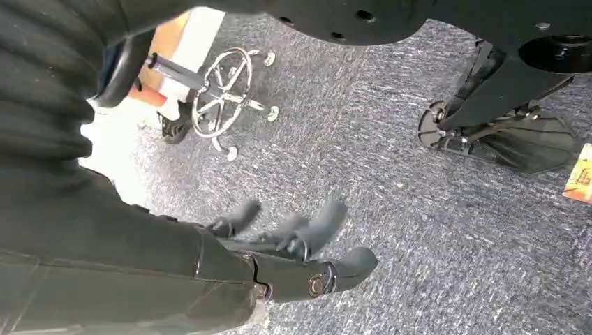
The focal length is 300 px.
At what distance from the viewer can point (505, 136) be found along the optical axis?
1.736 ft

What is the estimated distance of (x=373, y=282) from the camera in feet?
2.11

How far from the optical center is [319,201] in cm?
78.8

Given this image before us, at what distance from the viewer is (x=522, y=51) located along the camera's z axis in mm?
212

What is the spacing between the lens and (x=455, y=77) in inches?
24.99

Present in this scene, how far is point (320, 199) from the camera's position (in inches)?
30.96
